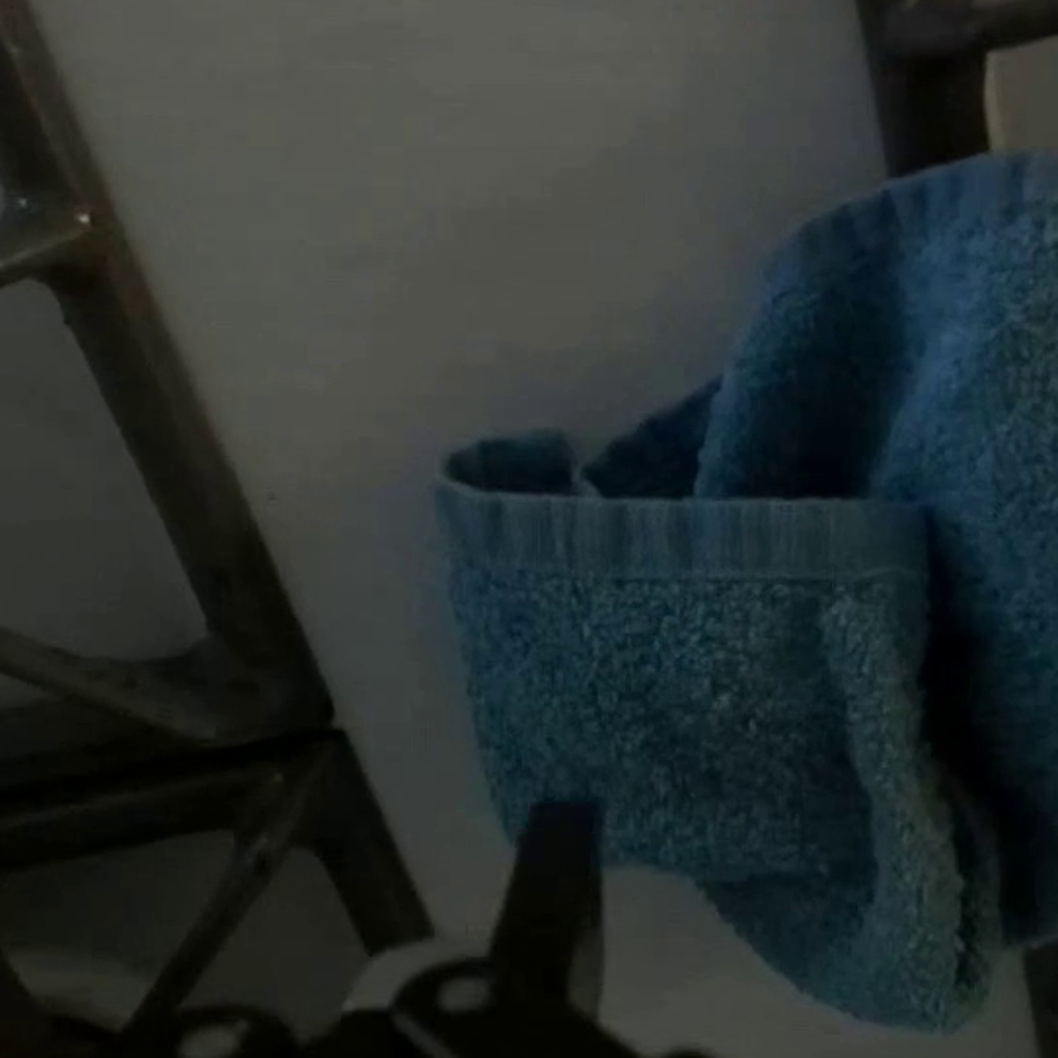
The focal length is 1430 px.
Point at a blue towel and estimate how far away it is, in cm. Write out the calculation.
Location: (840, 618)
Edges: (791, 238), (940, 1027)
Size in the image = √((940 - 791)² + (1027 - 238)²) = 803 px
Real size ≈ 15.0 cm
Distance from the camera = focal length × real size / size in the image = 1430 × 15.0 / 803 = 26.7 cm
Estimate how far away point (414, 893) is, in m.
0.354
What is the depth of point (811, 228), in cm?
24.9
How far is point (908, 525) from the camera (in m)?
0.253
